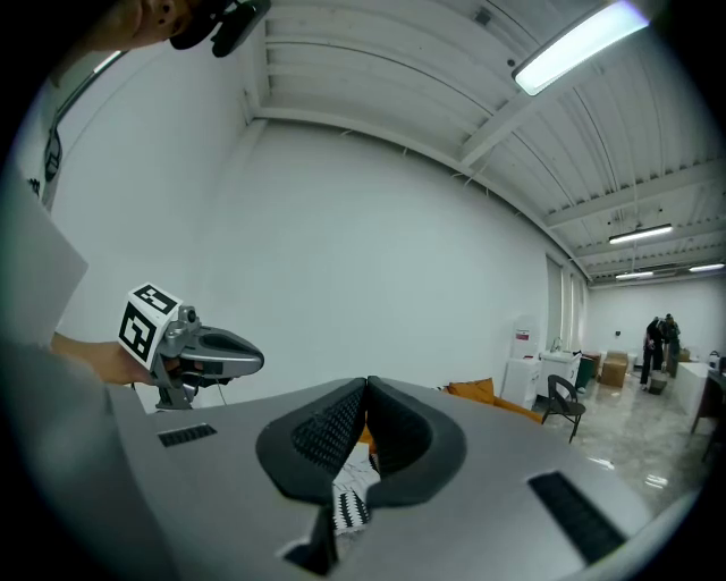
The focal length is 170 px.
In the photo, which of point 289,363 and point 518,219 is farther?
point 518,219

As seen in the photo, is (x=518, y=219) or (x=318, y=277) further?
(x=518, y=219)

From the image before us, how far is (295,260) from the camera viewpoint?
111.6 centimetres

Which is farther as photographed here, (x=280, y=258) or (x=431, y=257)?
(x=431, y=257)

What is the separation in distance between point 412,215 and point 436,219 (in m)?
0.25

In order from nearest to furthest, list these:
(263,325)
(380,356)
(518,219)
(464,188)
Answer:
(263,325) < (380,356) < (464,188) < (518,219)

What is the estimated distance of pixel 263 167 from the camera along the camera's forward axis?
43.00 inches

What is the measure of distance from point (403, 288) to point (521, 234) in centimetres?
213.7

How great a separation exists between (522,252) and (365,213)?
2191 millimetres

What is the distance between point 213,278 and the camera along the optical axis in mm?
955

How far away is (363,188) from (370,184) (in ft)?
0.28

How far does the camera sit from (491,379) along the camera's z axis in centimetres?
132.0

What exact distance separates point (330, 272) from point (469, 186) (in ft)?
6.14

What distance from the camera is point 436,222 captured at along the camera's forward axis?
1.45 meters

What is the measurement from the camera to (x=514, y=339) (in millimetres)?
1582

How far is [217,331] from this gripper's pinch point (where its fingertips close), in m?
0.23

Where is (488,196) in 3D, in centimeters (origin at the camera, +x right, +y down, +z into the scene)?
(153.2, -119.3, 173.8)

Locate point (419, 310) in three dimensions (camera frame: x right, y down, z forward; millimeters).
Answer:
(417, 147, 1323)

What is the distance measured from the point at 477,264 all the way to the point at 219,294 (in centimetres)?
219.8

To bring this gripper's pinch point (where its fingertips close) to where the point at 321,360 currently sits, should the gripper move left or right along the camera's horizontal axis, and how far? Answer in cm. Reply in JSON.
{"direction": "left", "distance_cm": 29.5}

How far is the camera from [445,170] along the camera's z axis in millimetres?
1574

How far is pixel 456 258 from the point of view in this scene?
1.48 m

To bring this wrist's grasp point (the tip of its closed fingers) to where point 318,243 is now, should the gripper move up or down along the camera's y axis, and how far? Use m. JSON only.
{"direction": "up", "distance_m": 0.394}

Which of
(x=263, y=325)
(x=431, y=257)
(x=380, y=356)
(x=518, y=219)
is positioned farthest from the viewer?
(x=518, y=219)

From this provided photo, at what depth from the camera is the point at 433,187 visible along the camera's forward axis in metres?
1.50

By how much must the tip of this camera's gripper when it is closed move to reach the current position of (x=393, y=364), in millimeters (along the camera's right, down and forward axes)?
(208, 496, 1124)

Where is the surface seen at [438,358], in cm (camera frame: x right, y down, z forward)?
(60.7, 55.8, 133.8)
